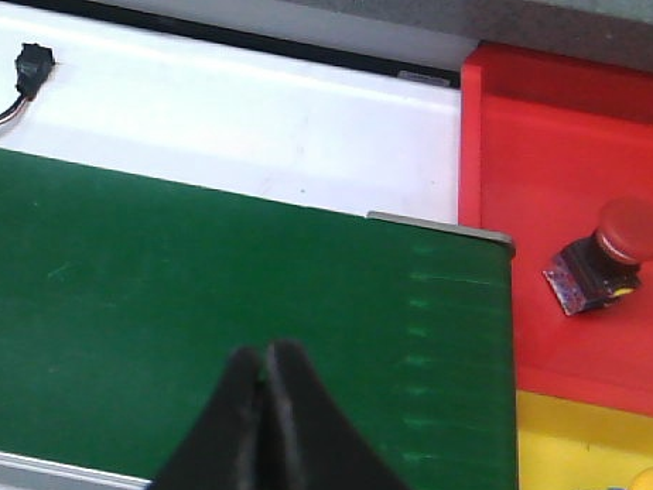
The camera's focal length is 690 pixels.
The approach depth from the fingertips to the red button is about 0.242 metres.
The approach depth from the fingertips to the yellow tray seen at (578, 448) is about 0.213 metres.
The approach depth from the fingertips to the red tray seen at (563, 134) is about 0.392 metres.
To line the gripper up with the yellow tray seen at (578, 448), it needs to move 0.168 metres right.
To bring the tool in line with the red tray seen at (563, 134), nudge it right.
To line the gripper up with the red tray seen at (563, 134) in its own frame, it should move 0.213 metres right and 0.055 metres down.
